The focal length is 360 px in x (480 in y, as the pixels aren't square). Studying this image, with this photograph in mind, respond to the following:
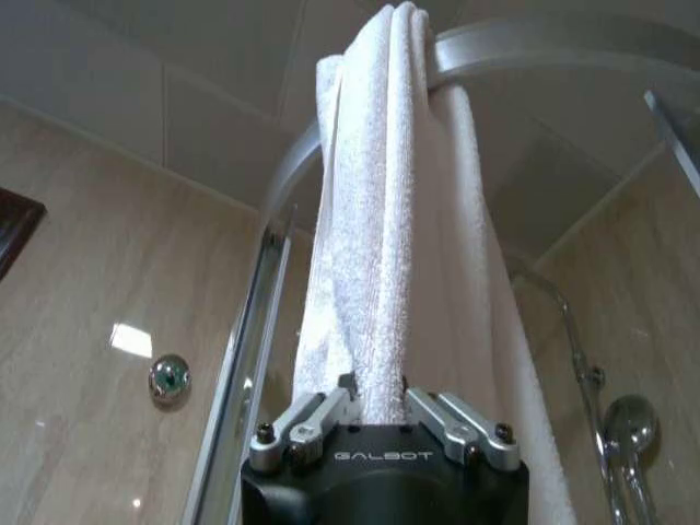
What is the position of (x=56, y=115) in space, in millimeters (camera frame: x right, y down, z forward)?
(-829, -313, 973)

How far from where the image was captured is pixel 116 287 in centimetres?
87.3

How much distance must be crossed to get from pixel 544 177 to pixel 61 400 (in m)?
1.22

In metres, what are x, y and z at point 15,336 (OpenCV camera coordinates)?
(-0.734, 0.113, 0.758)

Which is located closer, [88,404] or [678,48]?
[678,48]

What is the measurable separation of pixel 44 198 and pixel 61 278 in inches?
7.41

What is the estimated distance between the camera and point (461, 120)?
39.2 cm

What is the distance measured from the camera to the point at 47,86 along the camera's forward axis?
927 millimetres

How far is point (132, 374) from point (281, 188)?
1.756 ft

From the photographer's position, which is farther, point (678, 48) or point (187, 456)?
point (187, 456)

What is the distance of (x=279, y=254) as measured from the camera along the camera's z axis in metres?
0.67

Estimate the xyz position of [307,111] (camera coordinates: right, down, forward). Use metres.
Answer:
(-0.123, -0.299, 0.910)

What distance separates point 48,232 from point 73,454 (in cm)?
42.7

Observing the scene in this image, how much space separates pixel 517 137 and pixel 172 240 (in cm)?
94.1

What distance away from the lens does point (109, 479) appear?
0.72m

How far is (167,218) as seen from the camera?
1.00 m

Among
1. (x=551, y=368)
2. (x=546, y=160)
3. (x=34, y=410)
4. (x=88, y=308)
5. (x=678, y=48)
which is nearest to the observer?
(x=678, y=48)

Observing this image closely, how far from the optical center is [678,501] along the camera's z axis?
0.72 m

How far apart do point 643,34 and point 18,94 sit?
4.437 ft

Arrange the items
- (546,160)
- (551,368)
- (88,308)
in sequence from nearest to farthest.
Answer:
1. (88,308)
2. (546,160)
3. (551,368)

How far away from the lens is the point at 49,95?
3.083 ft

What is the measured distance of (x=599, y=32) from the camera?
0.40m

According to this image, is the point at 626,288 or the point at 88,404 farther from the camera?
the point at 626,288
